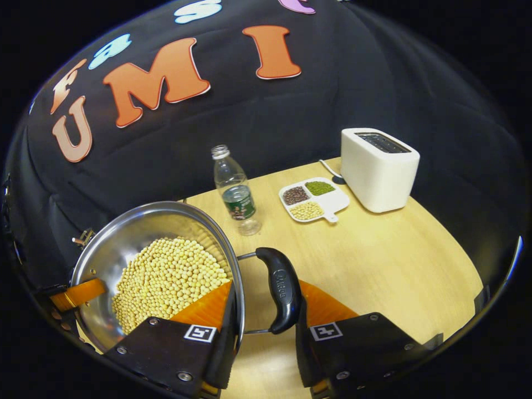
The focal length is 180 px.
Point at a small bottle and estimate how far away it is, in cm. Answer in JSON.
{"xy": [230, 178], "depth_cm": 29.9}
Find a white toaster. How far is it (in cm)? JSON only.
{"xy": [378, 159], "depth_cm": 27.8}
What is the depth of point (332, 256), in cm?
30.1
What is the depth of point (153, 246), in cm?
22.1
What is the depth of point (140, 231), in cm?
21.5
